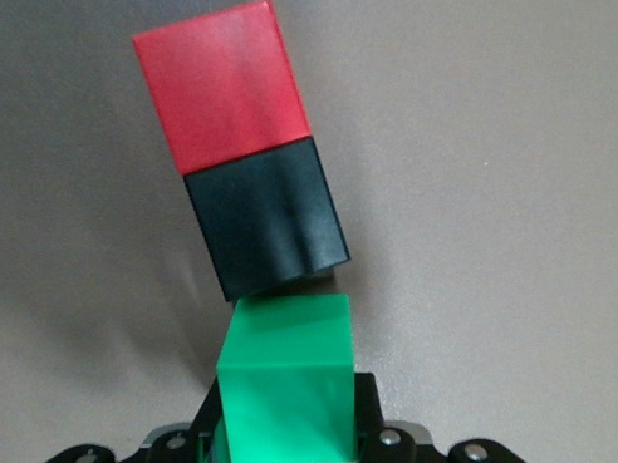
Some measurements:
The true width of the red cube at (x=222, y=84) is 3.3 centimeters.
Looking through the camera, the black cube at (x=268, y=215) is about 11.9 centimeters away.
